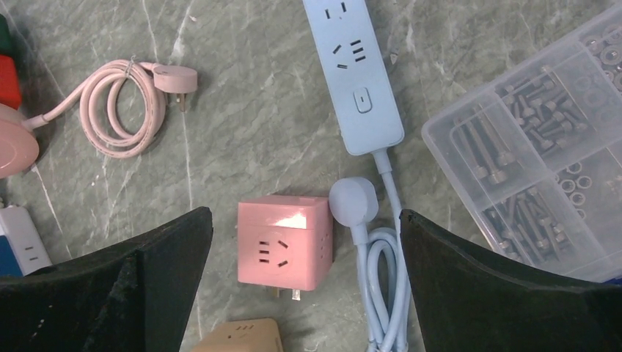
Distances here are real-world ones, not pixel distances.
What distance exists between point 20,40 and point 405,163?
0.46 metres

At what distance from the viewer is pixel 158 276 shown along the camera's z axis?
0.324 ft

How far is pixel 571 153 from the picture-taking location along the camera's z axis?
214 mm

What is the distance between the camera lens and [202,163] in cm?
30.5

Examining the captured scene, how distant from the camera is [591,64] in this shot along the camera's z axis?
206 mm

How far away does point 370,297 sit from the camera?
9.27 inches

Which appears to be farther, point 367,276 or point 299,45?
point 299,45

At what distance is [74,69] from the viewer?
1.134 feet

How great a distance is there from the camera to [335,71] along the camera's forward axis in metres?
0.24

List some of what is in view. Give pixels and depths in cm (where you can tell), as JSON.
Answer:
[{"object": "clear screw box", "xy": [535, 139]}, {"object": "blue power strip", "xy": [352, 67], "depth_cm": 23.5}, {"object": "round pale-blue plug", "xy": [353, 202], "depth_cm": 22.8}, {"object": "pink coiled cable", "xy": [121, 110]}, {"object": "pink cube socket", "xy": [284, 238], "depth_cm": 22.0}]

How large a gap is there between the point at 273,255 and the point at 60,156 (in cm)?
30.2

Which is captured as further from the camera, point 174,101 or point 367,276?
point 174,101

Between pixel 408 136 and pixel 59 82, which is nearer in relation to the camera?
pixel 408 136

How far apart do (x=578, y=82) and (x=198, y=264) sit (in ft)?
0.84

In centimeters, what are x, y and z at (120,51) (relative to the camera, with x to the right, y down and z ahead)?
(-20.4, -12.8, 32.8)

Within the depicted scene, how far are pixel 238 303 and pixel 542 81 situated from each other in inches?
12.03

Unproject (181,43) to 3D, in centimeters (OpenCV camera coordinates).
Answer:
(-13.1, -12.7, 30.7)

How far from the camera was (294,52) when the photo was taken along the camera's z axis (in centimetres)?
27.5
